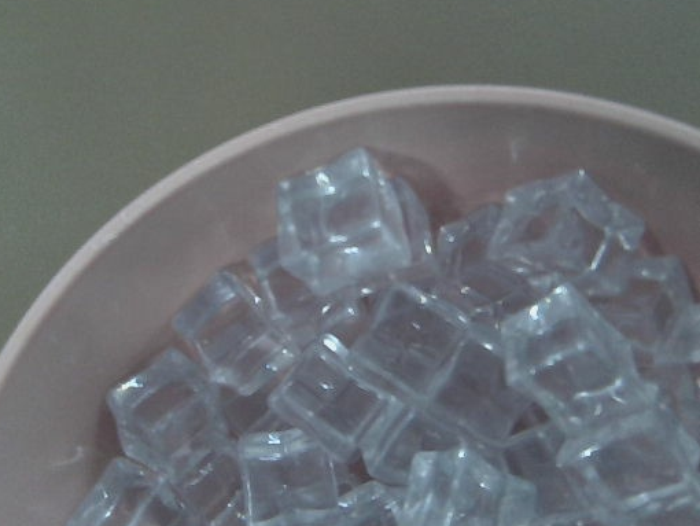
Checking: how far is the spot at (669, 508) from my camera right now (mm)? about 146 millimeters
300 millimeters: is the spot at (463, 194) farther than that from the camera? no
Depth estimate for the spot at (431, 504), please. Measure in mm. about 154 millimeters
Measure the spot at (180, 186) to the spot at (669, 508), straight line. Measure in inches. about 5.0 inches
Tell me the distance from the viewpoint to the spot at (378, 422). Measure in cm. about 15.8 centimeters
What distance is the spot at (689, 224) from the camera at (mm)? about 139 millimeters
